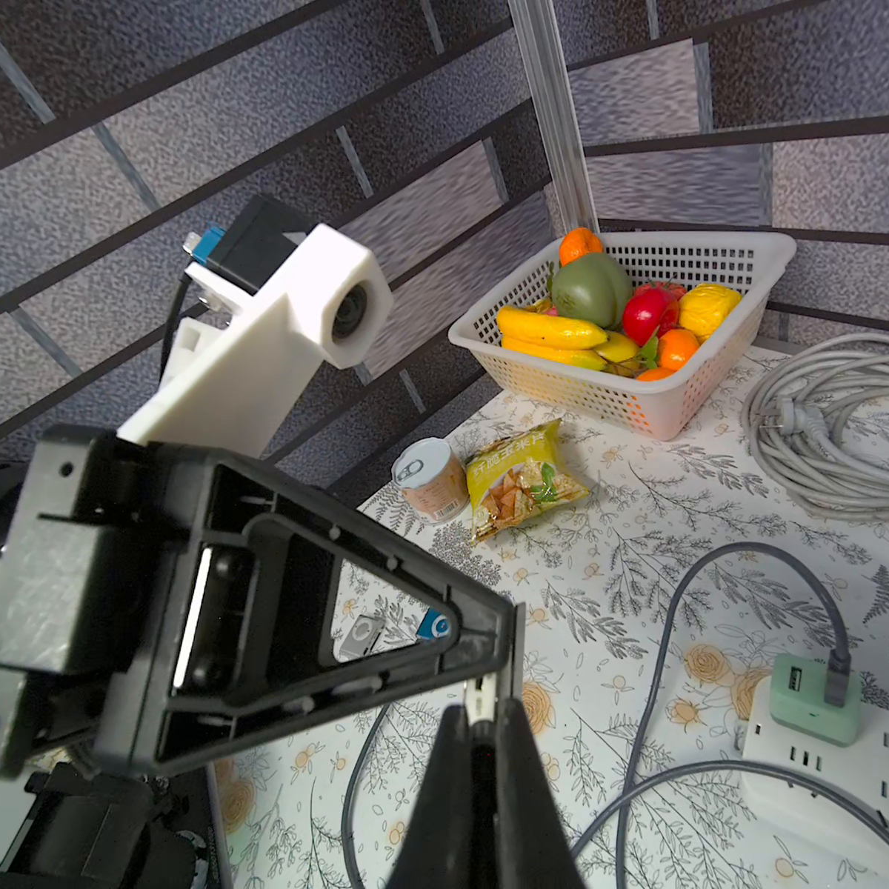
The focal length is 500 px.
Operator: Estimate depth: the can @ (427, 470). No need to be exact.
Robot: ~56 centimeters
Operator: I'm wondering whether the can @ (427, 470) is less wide than 10 centimeters. Answer yes or no.
Robot: yes
Operator: Depth estimate for the snack bag, please. No need to be exact.
Robot: ~52 centimeters
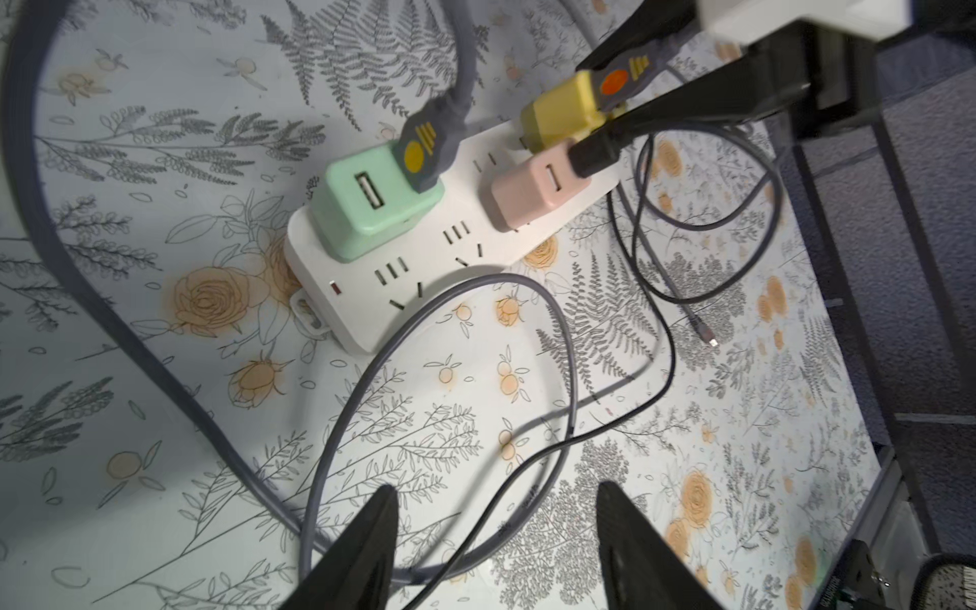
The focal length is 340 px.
Operator: Estimate depth: the pink charger. No need to be exact.
Robot: ~17 centimeters
Operator: Depth estimate for the white power strip, please. No need to be exact.
Robot: ~16 centimeters
